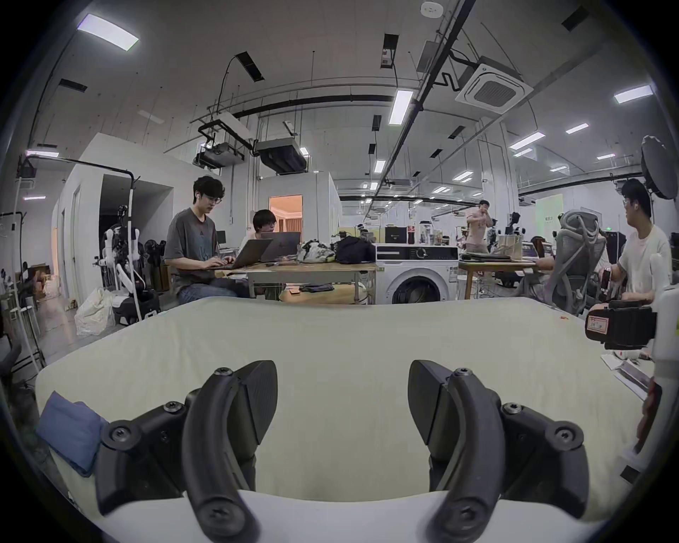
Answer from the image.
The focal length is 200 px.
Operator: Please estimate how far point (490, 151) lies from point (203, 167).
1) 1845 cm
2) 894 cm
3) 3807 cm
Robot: 2) 894 cm
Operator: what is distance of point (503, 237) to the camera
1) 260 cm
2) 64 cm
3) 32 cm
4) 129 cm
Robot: 4) 129 cm
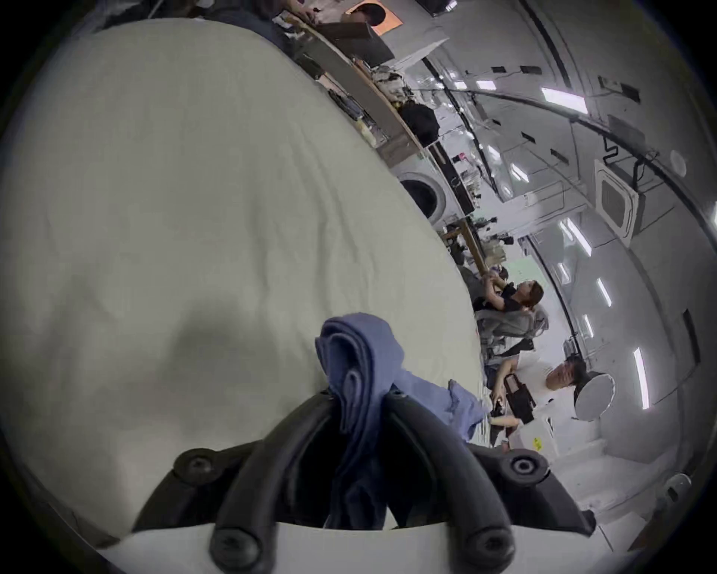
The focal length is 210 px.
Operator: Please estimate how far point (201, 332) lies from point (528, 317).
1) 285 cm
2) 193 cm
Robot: 2) 193 cm
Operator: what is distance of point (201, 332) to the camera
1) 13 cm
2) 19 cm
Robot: 1) 13 cm
